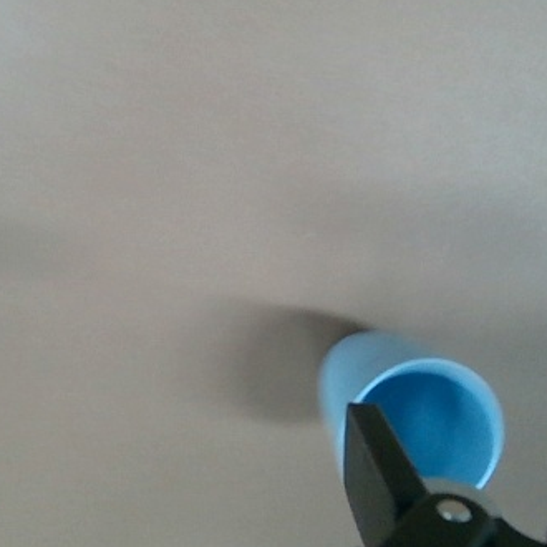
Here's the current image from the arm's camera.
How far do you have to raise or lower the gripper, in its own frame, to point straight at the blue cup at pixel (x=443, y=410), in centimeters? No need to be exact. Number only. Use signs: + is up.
-7
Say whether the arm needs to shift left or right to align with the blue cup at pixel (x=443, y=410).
right
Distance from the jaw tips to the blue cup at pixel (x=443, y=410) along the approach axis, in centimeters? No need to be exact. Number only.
19
